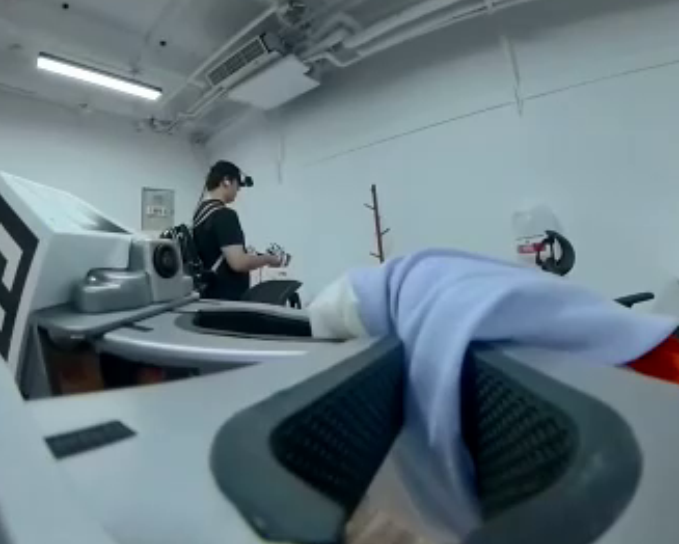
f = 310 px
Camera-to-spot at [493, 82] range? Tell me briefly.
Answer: About 1.73 metres from the camera.
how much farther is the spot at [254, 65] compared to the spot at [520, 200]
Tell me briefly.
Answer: Around 0.57 metres deeper.
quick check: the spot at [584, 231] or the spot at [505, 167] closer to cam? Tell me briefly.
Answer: The nearer one is the spot at [584, 231].
